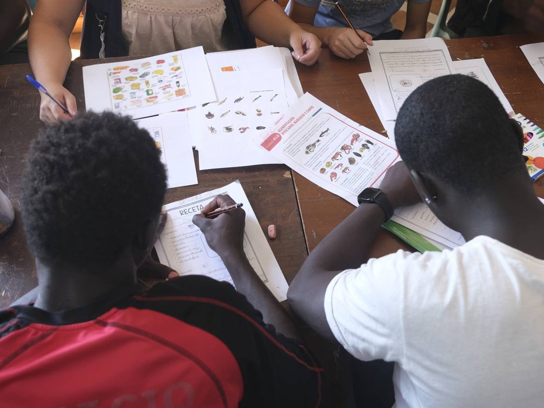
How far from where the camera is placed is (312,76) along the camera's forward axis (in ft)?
3.95

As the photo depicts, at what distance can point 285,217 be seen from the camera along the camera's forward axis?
0.91 metres

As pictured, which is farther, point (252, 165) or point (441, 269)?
point (252, 165)

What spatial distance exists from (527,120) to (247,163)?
0.74 m

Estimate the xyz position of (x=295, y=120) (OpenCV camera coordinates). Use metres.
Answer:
(0.06, -0.21, 1.08)

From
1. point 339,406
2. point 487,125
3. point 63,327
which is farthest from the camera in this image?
point 339,406

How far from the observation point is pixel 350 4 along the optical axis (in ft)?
4.92

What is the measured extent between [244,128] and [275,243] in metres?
0.34

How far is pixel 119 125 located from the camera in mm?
608

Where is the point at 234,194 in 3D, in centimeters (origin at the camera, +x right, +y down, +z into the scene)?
(-8, -2, 95)

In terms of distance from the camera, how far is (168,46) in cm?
138

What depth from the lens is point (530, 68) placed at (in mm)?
1226

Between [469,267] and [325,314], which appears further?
[325,314]

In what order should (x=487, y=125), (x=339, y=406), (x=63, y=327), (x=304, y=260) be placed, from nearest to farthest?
(x=63, y=327)
(x=487, y=125)
(x=304, y=260)
(x=339, y=406)

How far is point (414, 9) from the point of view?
5.11ft

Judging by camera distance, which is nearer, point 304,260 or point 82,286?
point 82,286

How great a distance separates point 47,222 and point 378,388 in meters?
0.75

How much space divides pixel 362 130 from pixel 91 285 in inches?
29.1

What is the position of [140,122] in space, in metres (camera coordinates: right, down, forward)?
(-0.33, -0.21, 1.07)

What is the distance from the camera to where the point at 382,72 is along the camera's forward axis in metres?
1.20

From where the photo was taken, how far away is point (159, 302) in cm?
58

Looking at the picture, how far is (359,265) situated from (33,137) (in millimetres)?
829

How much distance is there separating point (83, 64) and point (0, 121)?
27 cm
